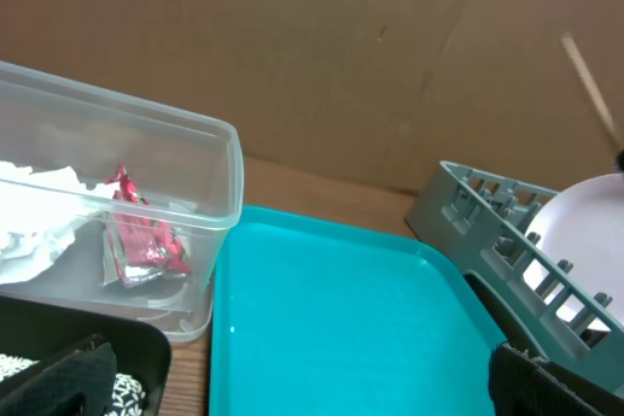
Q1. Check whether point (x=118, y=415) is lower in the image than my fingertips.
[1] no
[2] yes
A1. [2] yes

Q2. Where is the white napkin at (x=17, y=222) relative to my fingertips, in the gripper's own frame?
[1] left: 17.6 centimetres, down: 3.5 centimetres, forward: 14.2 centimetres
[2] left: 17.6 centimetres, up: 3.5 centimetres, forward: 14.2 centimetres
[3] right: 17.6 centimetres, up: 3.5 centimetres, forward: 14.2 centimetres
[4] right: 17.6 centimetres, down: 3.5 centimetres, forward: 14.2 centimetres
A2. [1] left: 17.6 centimetres, down: 3.5 centimetres, forward: 14.2 centimetres

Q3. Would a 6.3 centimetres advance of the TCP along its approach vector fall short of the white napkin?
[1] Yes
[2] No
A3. [1] Yes

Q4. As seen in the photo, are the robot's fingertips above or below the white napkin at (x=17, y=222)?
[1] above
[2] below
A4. [2] below

